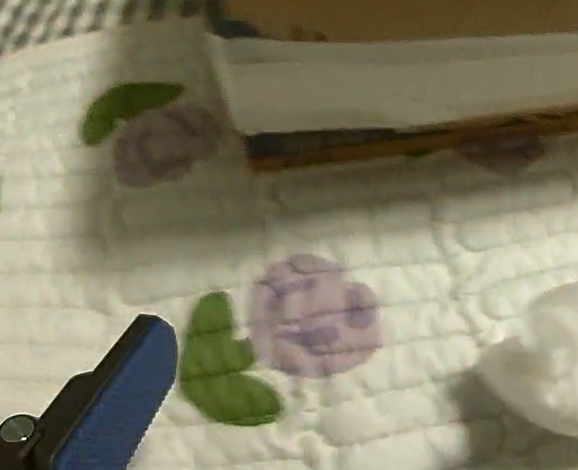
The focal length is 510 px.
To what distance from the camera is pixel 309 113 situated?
0.528 ft

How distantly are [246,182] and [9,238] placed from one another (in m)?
0.100

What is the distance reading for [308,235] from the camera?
7.12 inches

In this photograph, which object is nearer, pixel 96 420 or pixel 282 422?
pixel 96 420

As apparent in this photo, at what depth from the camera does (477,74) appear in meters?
0.147

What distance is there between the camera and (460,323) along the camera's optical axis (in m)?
0.160

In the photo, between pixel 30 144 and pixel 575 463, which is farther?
pixel 30 144

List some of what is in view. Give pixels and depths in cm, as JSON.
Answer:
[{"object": "white quilt", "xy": [429, 218], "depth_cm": 18.1}]

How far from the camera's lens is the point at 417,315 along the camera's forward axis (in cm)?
16.3

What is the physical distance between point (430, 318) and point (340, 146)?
0.068m

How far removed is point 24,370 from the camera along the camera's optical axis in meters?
0.156

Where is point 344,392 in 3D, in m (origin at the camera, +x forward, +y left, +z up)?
(0.153, -0.016, -0.049)

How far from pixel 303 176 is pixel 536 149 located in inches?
3.83

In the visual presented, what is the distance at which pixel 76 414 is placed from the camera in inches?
3.19

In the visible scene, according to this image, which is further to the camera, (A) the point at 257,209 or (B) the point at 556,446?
(A) the point at 257,209

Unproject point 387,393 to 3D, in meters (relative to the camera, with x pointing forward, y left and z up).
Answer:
(0.151, -0.029, -0.050)

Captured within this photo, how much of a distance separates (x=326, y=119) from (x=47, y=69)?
0.163 m

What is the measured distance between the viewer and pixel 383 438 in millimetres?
144
